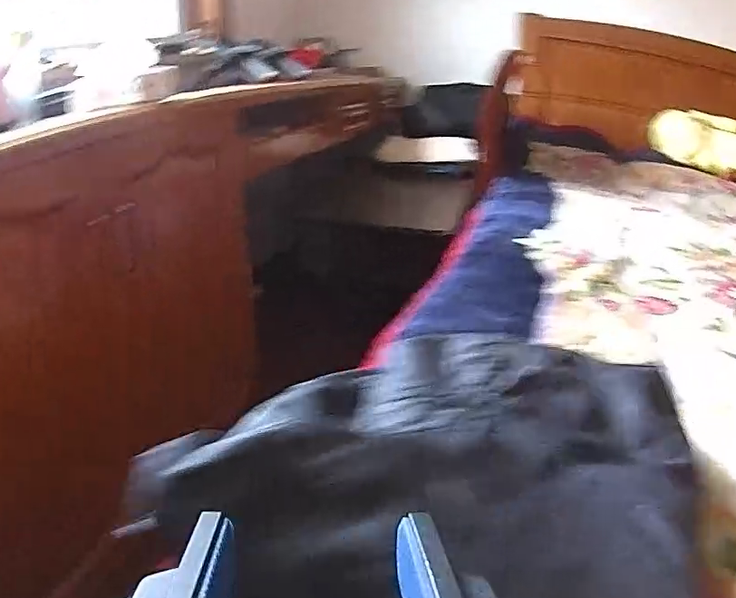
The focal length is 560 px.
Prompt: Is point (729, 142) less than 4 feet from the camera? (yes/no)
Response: no

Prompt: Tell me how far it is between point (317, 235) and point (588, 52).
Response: 4 feet

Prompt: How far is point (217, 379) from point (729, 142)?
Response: 6 feet

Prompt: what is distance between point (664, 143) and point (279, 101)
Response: 4 feet

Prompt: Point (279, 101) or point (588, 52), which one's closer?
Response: point (279, 101)

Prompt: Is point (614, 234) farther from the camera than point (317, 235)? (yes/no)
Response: no

